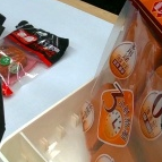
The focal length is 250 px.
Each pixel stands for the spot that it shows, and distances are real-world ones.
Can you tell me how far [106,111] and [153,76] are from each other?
0.229 ft

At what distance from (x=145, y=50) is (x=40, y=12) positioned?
372 mm

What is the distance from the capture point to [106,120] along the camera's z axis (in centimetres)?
23.5

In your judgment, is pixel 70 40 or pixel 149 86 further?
pixel 70 40

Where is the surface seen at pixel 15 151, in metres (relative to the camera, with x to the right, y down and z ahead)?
(-0.063, 0.067, 0.232)

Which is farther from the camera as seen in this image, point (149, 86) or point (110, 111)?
point (110, 111)

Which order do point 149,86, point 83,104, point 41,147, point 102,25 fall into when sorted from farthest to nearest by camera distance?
point 102,25, point 83,104, point 41,147, point 149,86

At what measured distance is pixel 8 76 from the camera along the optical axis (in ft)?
1.149

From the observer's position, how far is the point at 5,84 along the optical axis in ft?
1.127

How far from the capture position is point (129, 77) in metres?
0.217

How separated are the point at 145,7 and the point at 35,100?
0.628ft

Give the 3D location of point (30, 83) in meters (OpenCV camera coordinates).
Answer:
(-0.075, 0.003, 0.359)

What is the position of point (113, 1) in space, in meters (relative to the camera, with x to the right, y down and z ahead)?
(0.254, -0.622, 1.933)

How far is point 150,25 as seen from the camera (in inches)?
7.94

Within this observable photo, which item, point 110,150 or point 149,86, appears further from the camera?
point 110,150

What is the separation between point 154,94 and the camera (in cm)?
18.0

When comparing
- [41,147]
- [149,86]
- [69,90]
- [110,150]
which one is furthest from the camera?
[69,90]

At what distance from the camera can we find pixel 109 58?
0.797 feet

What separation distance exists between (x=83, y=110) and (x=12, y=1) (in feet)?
1.274

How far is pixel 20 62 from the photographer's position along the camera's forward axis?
14.50 inches

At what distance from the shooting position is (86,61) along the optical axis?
0.411 metres

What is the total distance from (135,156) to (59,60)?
245 mm

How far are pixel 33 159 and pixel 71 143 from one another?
0.065 meters
